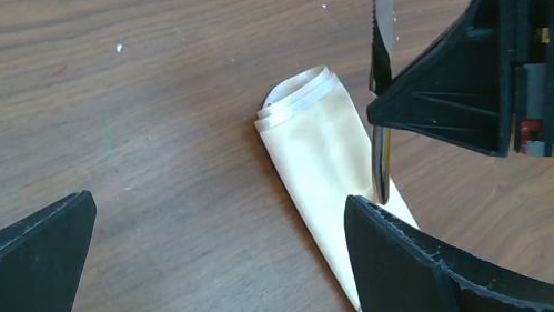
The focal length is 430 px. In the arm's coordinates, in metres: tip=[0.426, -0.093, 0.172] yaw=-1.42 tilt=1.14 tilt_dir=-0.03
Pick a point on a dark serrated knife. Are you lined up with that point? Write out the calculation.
Dark serrated knife: at (381, 147)
Where the gripper would land if it went straight down: (142, 226)
Offset right in the image ≈ 0.149 m
Offset up in the image ≈ 0.053 m
Image right, in the arm's axes = (cos(yaw), sin(yaw)) = (cos(-1.42), sin(-1.42)) = (0.150, -0.989)
Image up, in the arm's axes = (-sin(yaw), cos(yaw)) = (0.989, 0.150)
Move = offset right · image right + offset up · image up = 0.149 · (0.150, -0.989) + 0.053 · (0.989, 0.150) = (0.075, -0.139) m
New position = tip + move = (0.426, -0.093) + (0.075, -0.139) = (0.501, -0.232) m
Length of the move = √(0.075² + (-0.139)²) = 0.158 m
Lined up (within 0.02 m)? 0.158 ≥ 0.02, so no
